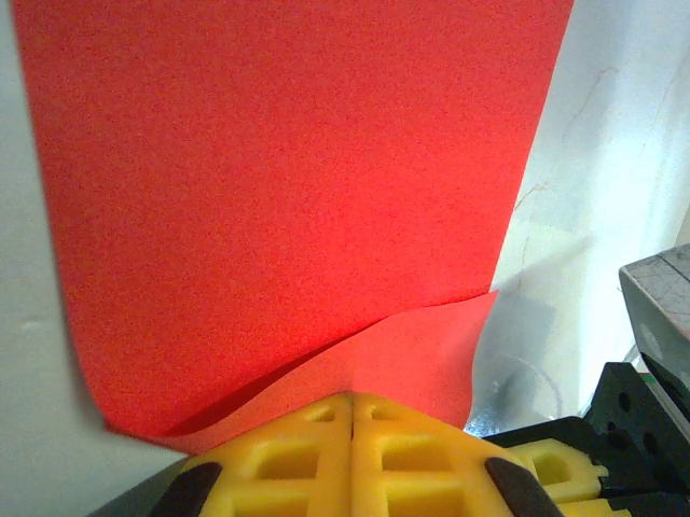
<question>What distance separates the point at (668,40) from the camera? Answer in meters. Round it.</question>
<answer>0.19 meters, roughly.</answer>
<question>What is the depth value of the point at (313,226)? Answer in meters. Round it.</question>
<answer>0.07 meters from the camera.</answer>
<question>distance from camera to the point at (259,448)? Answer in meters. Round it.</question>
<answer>0.07 meters from the camera.</answer>
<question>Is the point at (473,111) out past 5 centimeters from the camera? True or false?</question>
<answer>True</answer>
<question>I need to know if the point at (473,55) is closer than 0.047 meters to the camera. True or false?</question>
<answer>False</answer>
